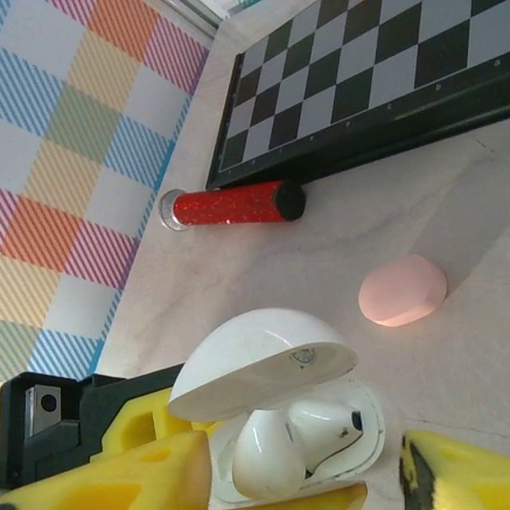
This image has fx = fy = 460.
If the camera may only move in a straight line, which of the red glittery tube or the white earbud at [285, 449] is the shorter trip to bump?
the white earbud
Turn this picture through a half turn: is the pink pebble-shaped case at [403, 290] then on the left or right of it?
left
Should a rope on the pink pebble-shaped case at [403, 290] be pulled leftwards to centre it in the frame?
yes
